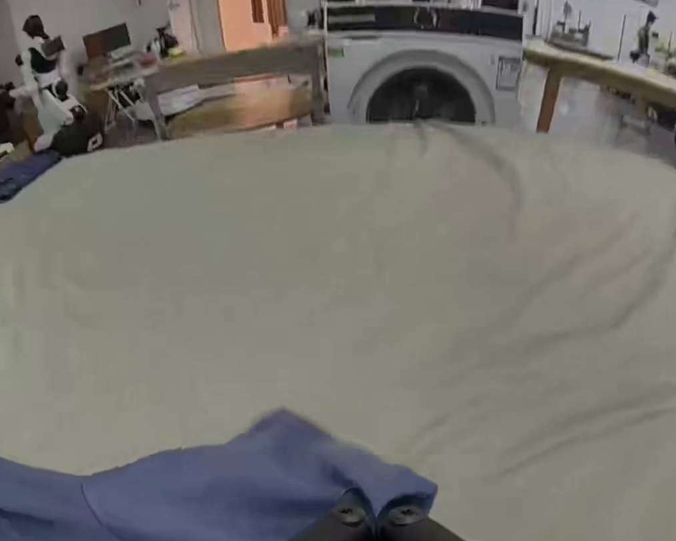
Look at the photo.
**Question:** Find how much deeper the point at column 80, row 297 is than the point at column 438, row 416 in this image. In cm, please. Tell me briefly.
**Answer:** About 15.1 cm.

**Question:** What depth does the camera see the point at column 112, row 333 at, in cm? Answer in a sentence.
**Answer:** That's 34.4 cm.

**Question:** How far is the point at column 123, row 74 from me, looking through this camera, in cm? Tell me briefly.
**Answer:** Roughly 130.5 cm.

**Question:** How far does the camera sit from the point at column 255, row 420, in cm? Tell me briefly.
**Answer:** Estimated at 25.7 cm.

**Question:** i need the depth for the point at column 613, row 390
In cm, please. Tell me briefly.
**Answer:** Depth: 24.2 cm.

**Question:** How far is the point at column 220, row 344 from where the picture was taken, in cm? Answer in a sentence.
**Answer:** The camera is 32.0 cm from the point at column 220, row 344.

**Question:** Give an estimate of the distance between the point at column 438, row 416 and the point at column 80, row 297. In cm, please. Answer in a sentence.
**Answer:** My estimate is 42.3 cm.

**Question:** how far apart the point at column 255, row 420 and the point at column 613, row 390
In cm, please. Tell me briefly.
**Answer:** Straight line: 28.6 cm.

